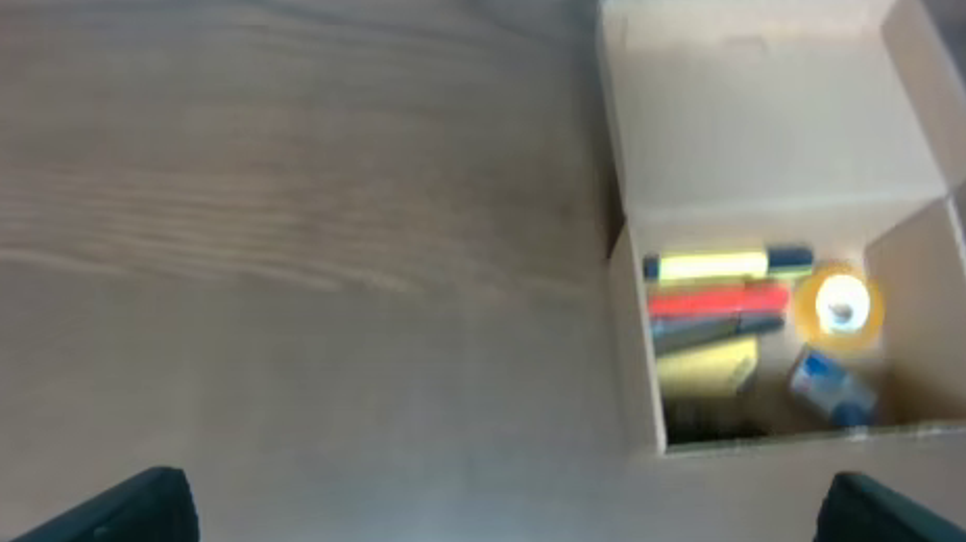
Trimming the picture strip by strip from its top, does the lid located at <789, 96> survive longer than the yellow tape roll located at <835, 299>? No.
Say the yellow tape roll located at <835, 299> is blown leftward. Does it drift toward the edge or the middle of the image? The middle.
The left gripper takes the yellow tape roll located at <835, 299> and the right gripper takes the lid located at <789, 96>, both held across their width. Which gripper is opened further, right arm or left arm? Right arm.
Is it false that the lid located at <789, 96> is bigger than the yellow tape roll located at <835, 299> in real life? No.
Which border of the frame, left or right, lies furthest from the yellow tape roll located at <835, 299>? Left.
